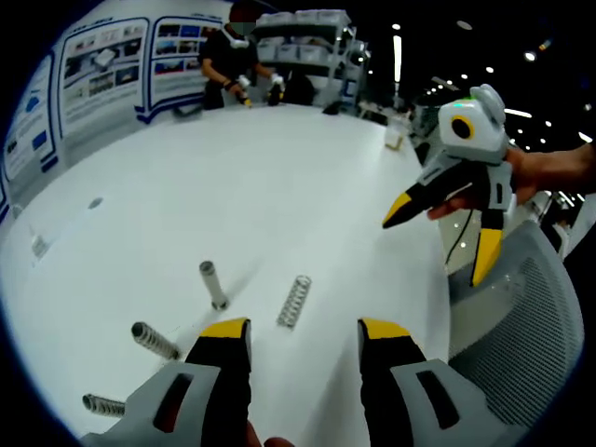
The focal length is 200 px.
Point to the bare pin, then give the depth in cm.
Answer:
(212, 285), 13.3 cm

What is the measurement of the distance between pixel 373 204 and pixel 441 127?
0.194m

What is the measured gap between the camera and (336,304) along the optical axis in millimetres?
181

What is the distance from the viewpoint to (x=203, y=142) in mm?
472

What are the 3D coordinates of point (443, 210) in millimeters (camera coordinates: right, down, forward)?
(172, -21, 193)

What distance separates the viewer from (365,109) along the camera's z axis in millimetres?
4385

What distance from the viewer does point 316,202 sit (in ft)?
1.013

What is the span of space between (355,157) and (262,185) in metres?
0.314

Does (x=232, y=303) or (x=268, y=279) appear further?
(x=268, y=279)

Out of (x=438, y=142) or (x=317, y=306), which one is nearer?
(x=317, y=306)

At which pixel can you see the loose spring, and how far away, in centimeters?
[294, 301], 17.0 centimeters

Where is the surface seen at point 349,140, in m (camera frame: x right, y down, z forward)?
(0.180, -0.328, 0.671)

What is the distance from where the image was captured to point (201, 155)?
404 millimetres

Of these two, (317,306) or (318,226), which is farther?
(318,226)

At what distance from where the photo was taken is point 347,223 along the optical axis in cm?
28.2

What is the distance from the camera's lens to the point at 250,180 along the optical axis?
33.5 centimetres

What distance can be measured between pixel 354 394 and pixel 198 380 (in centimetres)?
13.1

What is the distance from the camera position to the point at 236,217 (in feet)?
0.838

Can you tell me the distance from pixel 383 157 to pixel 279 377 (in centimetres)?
64.1
